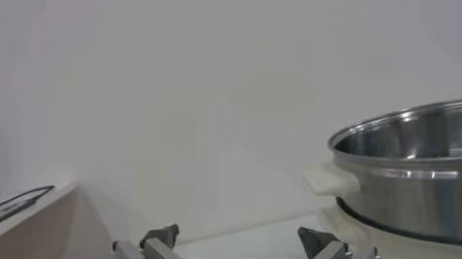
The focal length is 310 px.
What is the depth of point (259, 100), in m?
0.66
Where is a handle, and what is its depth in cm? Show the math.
Pixel: (331, 181)
Opposite edges: (310, 185), (351, 174)
Span in the image = √((351 - 310)² + (185 - 174)²) = 42 px
Physical span ≈ 4.4 cm
Distance from the camera = focal length × physical span / span in the image = 310 × 4.4 / 42 = 32.5 cm
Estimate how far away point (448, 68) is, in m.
0.63
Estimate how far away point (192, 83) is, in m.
0.65
